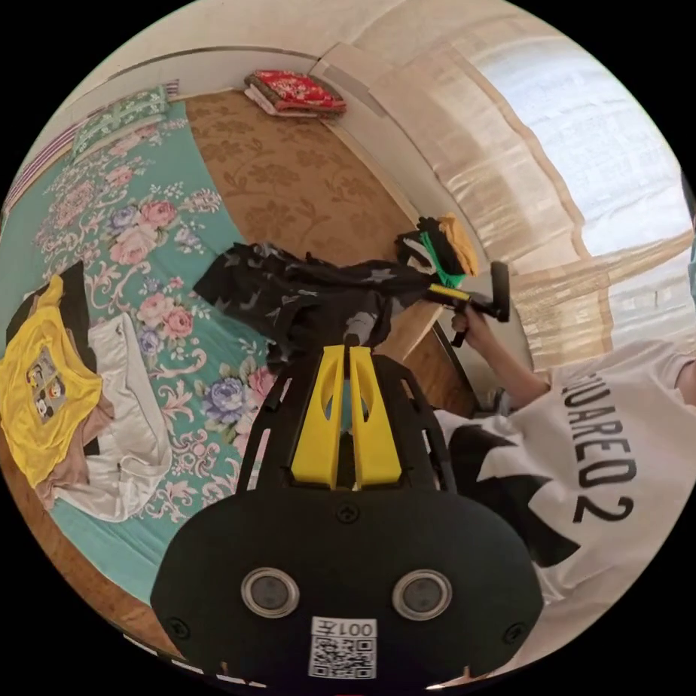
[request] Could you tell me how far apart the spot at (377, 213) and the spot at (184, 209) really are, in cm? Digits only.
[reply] 87.4
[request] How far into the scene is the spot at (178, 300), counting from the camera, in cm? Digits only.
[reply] 46.6
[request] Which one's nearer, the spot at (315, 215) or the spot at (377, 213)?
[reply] spot at (315, 215)
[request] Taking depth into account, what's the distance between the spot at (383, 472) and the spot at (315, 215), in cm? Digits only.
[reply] 92.9
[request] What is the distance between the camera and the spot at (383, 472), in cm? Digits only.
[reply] 6.2
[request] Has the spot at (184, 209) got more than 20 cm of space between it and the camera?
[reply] Yep.
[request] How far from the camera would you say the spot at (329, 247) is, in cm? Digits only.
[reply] 78.3
